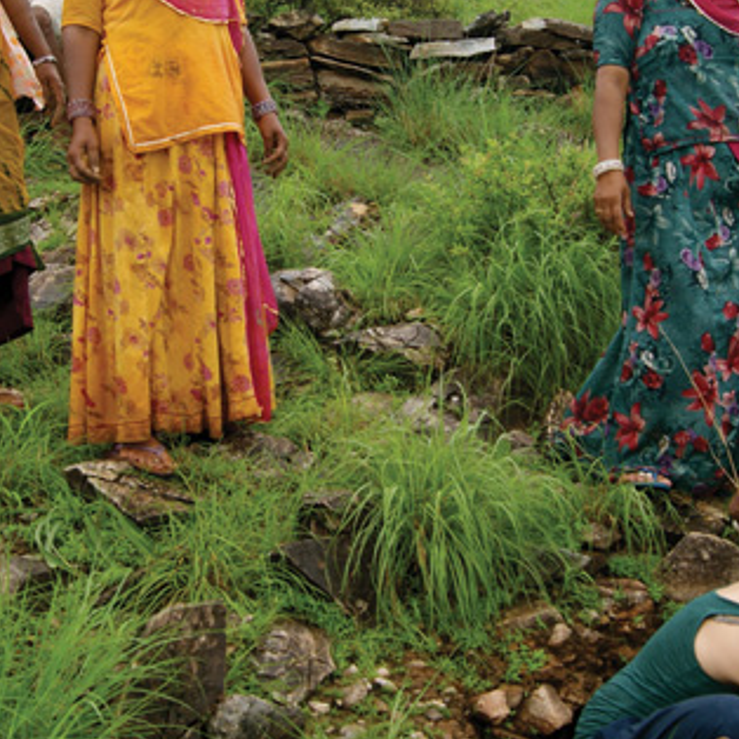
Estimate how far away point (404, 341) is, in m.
4.404
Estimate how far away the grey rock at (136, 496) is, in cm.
331.2
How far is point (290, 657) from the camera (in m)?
2.842
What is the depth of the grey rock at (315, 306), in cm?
452.3
